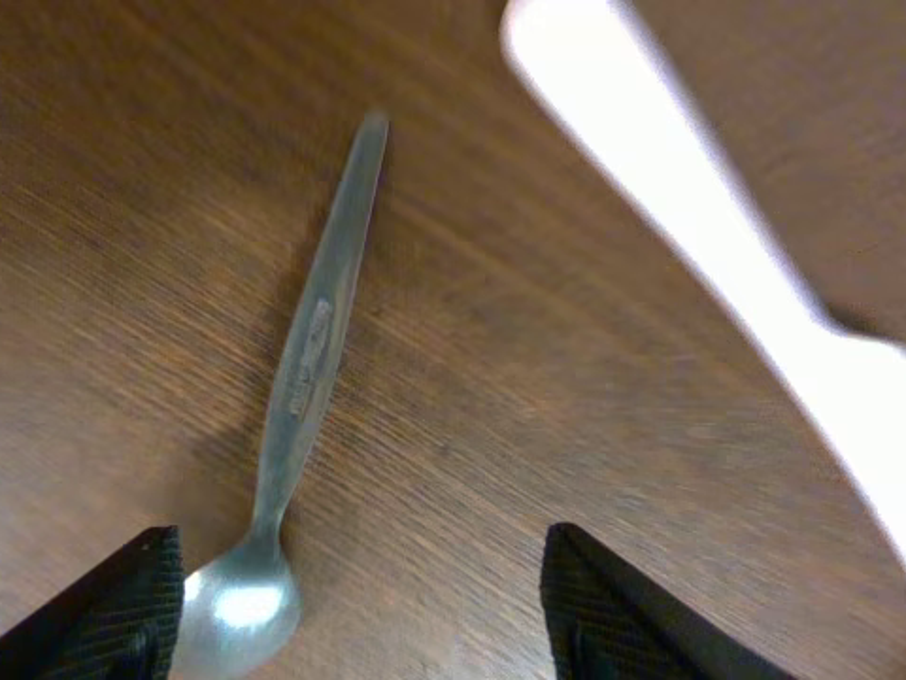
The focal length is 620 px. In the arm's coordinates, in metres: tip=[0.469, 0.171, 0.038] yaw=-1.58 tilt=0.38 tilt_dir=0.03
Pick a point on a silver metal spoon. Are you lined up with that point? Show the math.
Silver metal spoon: pixel (240, 616)
Spot straight below the gripper: (365, 473)
Error right in the picture ≈ -0.029 m
Error up in the picture ≈ -0.032 m
Picture right, in the arm's axes = (cos(yaw), sin(yaw)) = (cos(-1.58), sin(-1.58)) = (-0.009, -1.000)
Picture up, in the arm's axes = (-sin(yaw), cos(yaw)) = (1.000, -0.009)
Move = error right * picture right + error up * picture up = -0.029 * (-0.009, -1.000) + (-0.032) * (1.000, -0.009) = (-0.032, 0.029) m
Target = tip + move = (0.469, 0.171) + (-0.032, 0.029) = (0.437, 0.200) m
Distance to move = sqrt((-0.032)^2 + 0.029^2) = 0.043 m
Lined up (within 0.02 m)? 0.043 >= 0.02, so no
